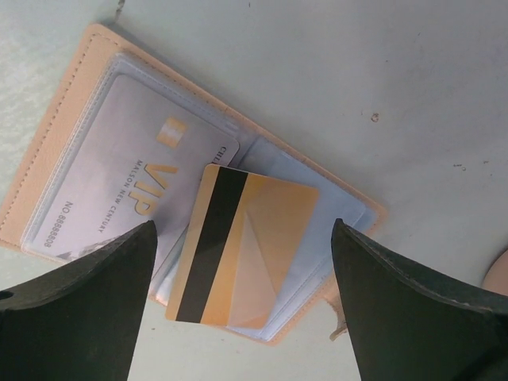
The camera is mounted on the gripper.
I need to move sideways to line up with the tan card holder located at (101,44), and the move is 5 centimeters to the left.
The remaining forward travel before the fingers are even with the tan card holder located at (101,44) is 4 centimeters.
